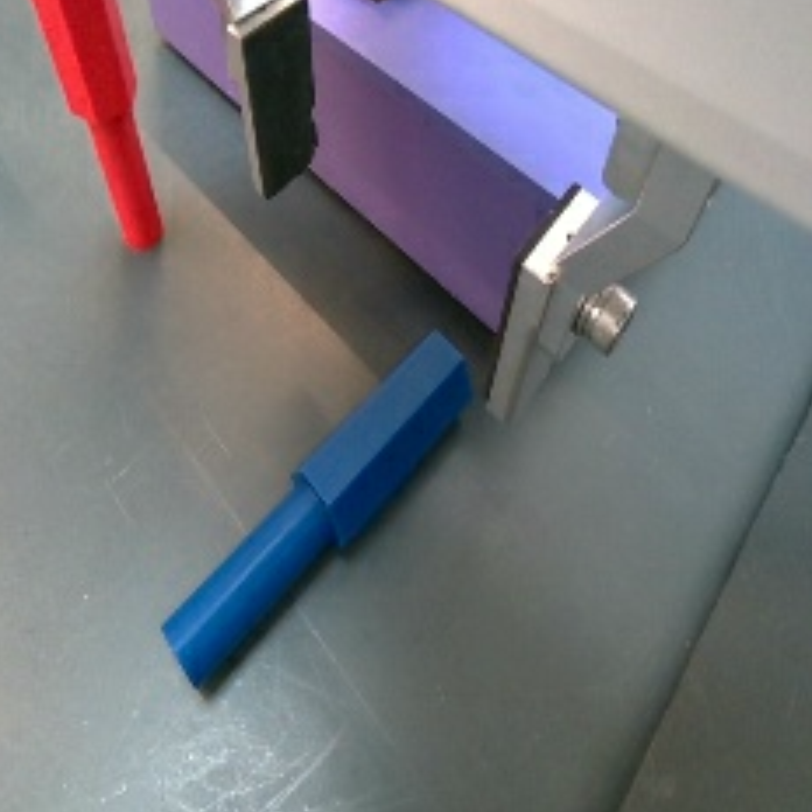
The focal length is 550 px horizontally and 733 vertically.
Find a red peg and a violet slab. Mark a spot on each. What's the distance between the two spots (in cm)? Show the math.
Red peg: pixel (89, 89), depth: about 16.4 cm
Violet slab: pixel (446, 145), depth: about 16.8 cm
Gap across the image: about 10.9 cm
Depth gap = 16.8 - 16.4 = 0.4 cm
Total distance = sqrt(gap across the image^2 + depth gap^2) = sqrt(10.9^2 + 0.4^2) = 10.9 cm
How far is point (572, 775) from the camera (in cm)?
13.3
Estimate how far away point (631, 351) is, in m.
0.193
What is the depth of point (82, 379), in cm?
18.2
